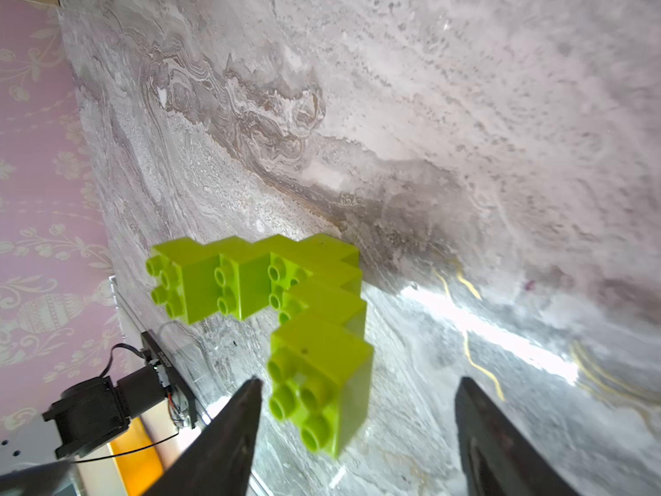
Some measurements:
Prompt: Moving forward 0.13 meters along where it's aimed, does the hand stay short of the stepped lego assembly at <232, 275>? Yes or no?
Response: No

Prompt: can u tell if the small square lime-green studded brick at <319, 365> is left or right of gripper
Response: Left

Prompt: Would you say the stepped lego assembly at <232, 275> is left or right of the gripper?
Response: Left

